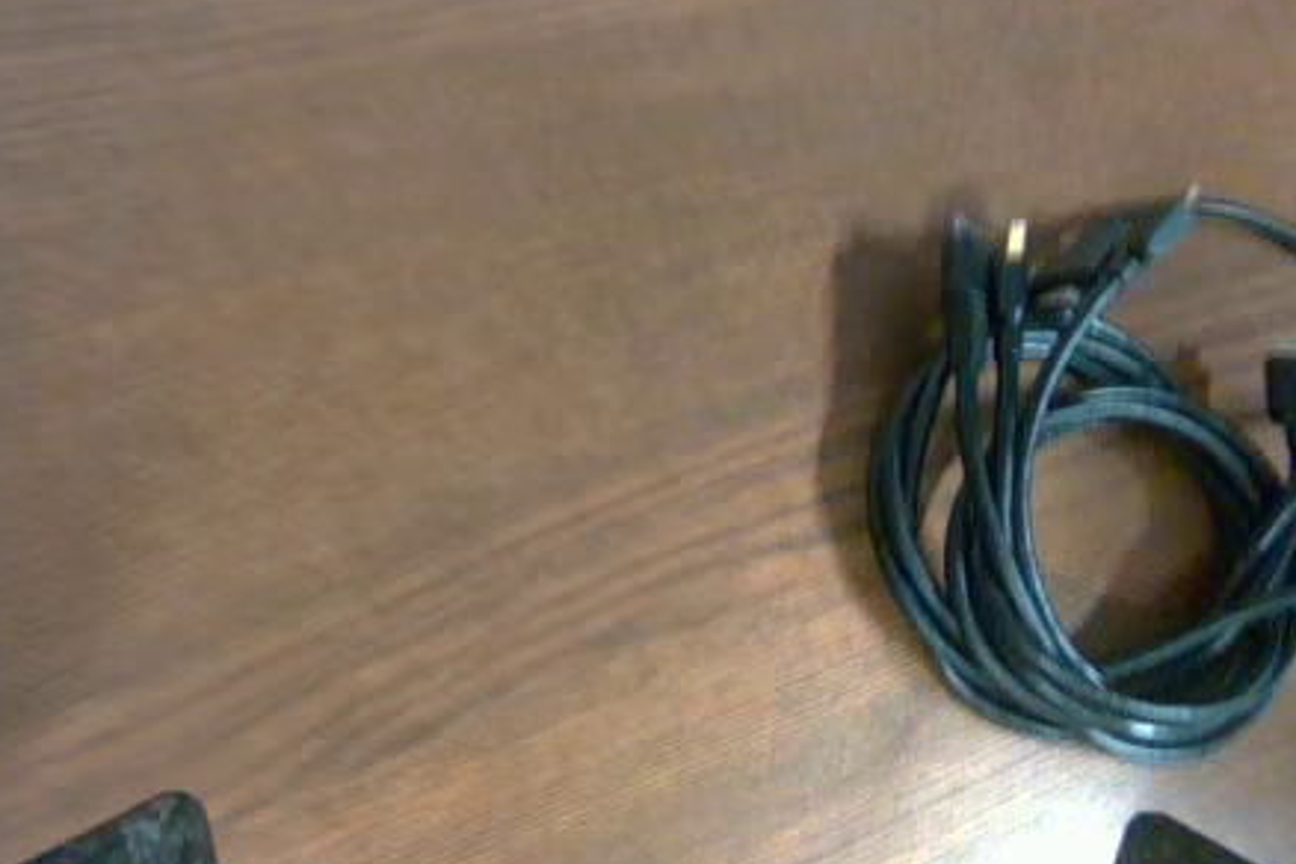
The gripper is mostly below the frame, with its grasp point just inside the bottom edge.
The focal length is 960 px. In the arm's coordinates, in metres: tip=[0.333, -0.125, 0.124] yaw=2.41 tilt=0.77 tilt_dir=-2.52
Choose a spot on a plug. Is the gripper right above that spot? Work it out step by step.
Plug: pixel (1294, 365)
Going straight down, the gripper lands at: (560, 825)
Error right in the picture ≈ 0.208 m
Error up in the picture ≈ 0.129 m
Picture right, in the arm's axes = (cos(yaw), sin(yaw)) = (cos(2.41), sin(2.41)) = (-0.744, 0.668)
Picture up, in the arm's axes = (-sin(yaw), cos(yaw)) = (-0.668, -0.744)
Move = error right · picture right + error up · picture up = 0.208 · (-0.744, 0.668) + 0.129 · (-0.668, -0.744) = (-0.241, 0.043) m
Target = tip + move = (0.333, -0.125) + (-0.241, 0.043) = (0.092, -0.082) m
Distance to move = √((-0.241)² + 0.043²) = 0.245 m
Lined up (within 0.02 m)? 0.245 ≥ 0.02, so no
